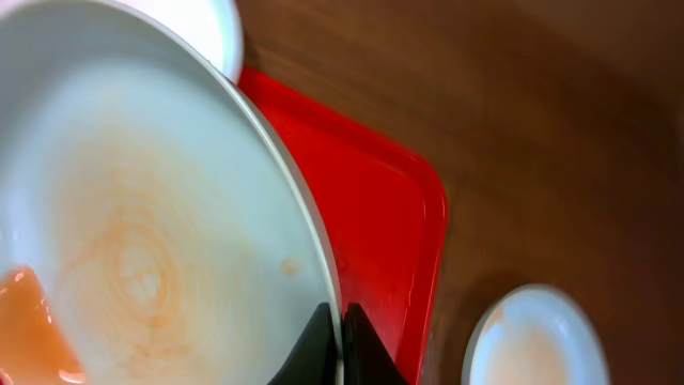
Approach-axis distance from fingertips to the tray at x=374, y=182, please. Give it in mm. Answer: I'd say 214mm.
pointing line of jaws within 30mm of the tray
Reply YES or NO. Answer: NO
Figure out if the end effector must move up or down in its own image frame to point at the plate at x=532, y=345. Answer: Head down to aim at the plate at x=532, y=345.
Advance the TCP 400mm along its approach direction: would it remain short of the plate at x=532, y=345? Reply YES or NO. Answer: NO
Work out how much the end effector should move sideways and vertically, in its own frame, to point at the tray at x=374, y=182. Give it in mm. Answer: Shift 30mm right and 50mm down.
